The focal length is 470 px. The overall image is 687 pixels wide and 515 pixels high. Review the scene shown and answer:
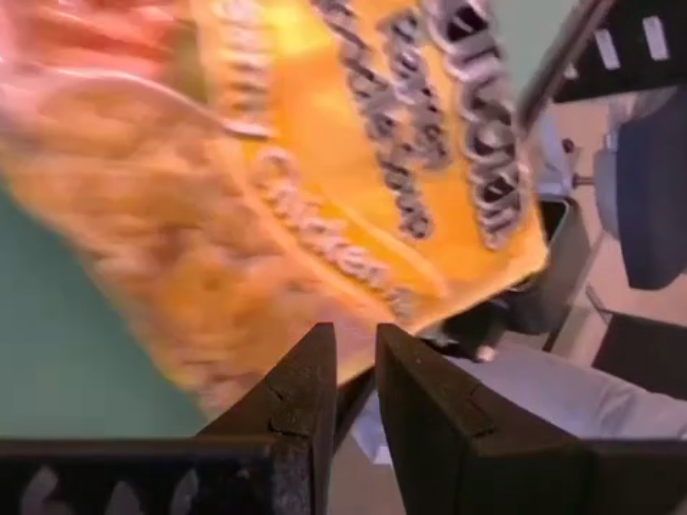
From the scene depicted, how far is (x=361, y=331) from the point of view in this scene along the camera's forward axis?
13.2cm

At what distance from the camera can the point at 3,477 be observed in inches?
1.34

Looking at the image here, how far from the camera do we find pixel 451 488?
0.063 metres

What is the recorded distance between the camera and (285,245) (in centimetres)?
12.0

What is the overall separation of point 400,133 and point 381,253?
0.031 metres

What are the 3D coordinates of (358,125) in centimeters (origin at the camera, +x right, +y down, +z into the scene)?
(0.4, -3.4, 11.8)

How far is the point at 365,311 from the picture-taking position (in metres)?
0.131

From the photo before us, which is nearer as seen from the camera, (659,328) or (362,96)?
(362,96)

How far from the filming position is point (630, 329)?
6.199 ft

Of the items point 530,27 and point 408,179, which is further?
point 530,27

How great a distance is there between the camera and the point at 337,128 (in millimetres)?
118

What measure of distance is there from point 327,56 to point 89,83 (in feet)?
0.178

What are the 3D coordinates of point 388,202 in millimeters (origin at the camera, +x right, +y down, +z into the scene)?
(12, -15, 125)

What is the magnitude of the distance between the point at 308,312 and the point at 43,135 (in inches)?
2.93

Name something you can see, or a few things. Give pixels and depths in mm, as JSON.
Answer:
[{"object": "yellow packet", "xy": [325, 186], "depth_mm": 121}]

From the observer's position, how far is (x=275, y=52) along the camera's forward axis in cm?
10.9

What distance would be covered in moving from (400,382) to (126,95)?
0.271ft

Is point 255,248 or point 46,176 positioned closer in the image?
point 46,176
